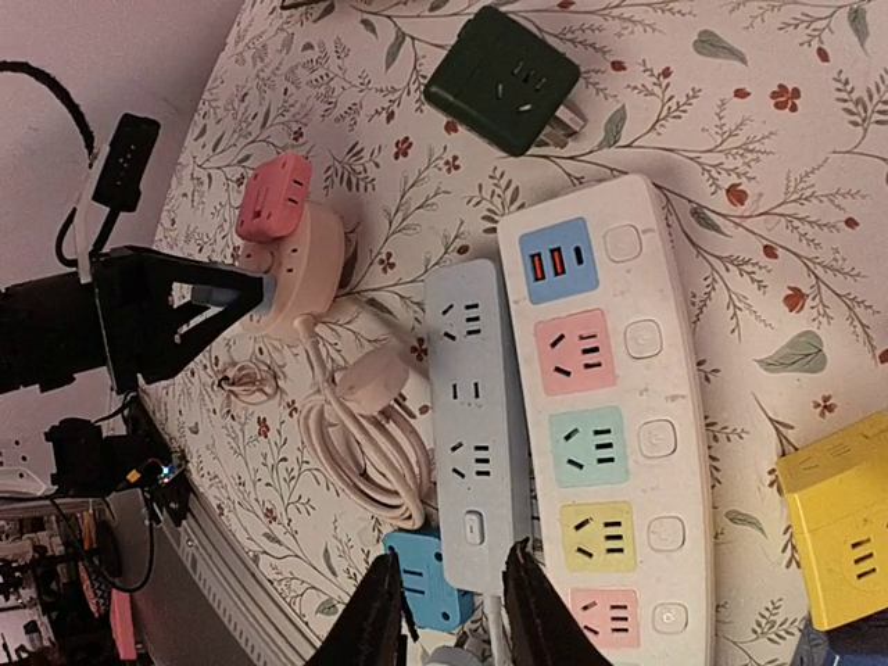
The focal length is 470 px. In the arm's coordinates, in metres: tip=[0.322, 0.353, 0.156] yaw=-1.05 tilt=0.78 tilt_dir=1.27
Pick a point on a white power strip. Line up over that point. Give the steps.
White power strip: pixel (600, 318)
Spot straight below the gripper: (603, 470)
Error right in the image ≈ 0.001 m
Error up in the image ≈ 0.065 m
Image right, in the arm's axes = (cos(yaw), sin(yaw)) = (cos(-1.05), sin(-1.05)) = (0.498, -0.867)
Image up, in the arm's axes = (-sin(yaw), cos(yaw)) = (0.867, 0.498)
Move = error right × image right + error up × image up = 0.001 × (0.498, -0.867) + 0.065 × (0.867, 0.498) = (0.057, 0.032) m
Goal = tip + move = (0.322, 0.353) + (0.057, 0.032) = (0.379, 0.385) m
Length of the move = √(0.057² + 0.032²) = 0.065 m
Lined up already (within 0.02 m)? 0.065 ≥ 0.02, so no
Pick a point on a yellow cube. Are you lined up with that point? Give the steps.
Yellow cube: pixel (834, 482)
Spot straight below the gripper: (603, 470)
Error right in the image ≈ 0.094 m
Error up in the image ≈ 0.000 m
Image right, in the arm's axes = (cos(yaw), sin(yaw)) = (cos(-1.05), sin(-1.05)) = (0.498, -0.867)
Image up, in the arm's axes = (-sin(yaw), cos(yaw)) = (0.867, 0.498)
Move = error right × image right + error up × image up = 0.094 × (0.498, -0.867) + 0.000 × (0.867, 0.498) = (0.047, -0.081) m
Goal = tip + move = (0.322, 0.353) + (0.047, -0.081) = (0.369, 0.272) m
Length of the move = √(0.047² + (-0.081)²) = 0.094 m
Lined up (within 0.02 m)? 0.094 ≥ 0.02, so no
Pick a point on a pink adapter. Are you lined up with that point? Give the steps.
Pink adapter: pixel (275, 197)
Spot straight below the gripper: (603, 470)
Error right in the image ≈ -0.176 m
Error up in the image ≈ 0.153 m
Image right, in the arm's axes = (cos(yaw), sin(yaw)) = (cos(-1.05), sin(-1.05)) = (0.498, -0.867)
Image up, in the arm's axes = (-sin(yaw), cos(yaw)) = (0.867, 0.498)
Move = error right × image right + error up × image up = -0.176 × (0.498, -0.867) + 0.153 × (0.867, 0.498) = (0.045, 0.229) m
Goal = tip + move = (0.322, 0.353) + (0.045, 0.229) = (0.367, 0.582) m
Length of the move = √(0.045² + 0.229²) = 0.233 m
Lined up (within 0.02 m)? 0.233 ≥ 0.02, so no
